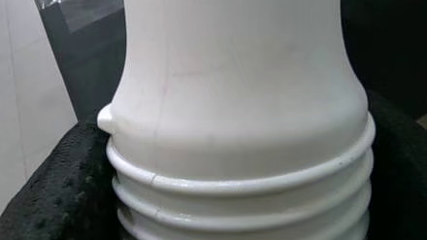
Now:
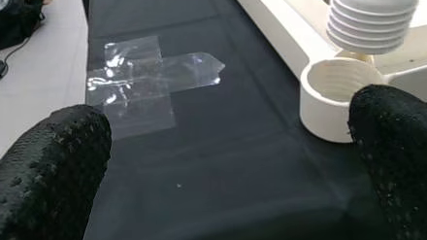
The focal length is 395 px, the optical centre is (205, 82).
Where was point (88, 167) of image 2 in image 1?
on the gripper
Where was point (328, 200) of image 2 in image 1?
hidden
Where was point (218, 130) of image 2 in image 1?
out of view
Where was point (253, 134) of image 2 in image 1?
out of view
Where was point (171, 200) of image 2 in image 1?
hidden
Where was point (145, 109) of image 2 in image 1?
out of view
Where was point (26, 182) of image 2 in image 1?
on the gripper
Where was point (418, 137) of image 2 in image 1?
on the gripper
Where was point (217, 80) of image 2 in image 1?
out of view
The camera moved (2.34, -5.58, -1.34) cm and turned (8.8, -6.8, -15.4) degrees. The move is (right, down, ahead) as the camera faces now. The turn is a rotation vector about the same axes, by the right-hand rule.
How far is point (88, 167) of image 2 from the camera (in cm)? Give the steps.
In image 1: it moves with the camera, so can't triangulate
Depth: about 8.6 cm
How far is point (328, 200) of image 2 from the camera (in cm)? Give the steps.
In image 1: hidden, so can't triangulate
Depth: about 23.7 cm
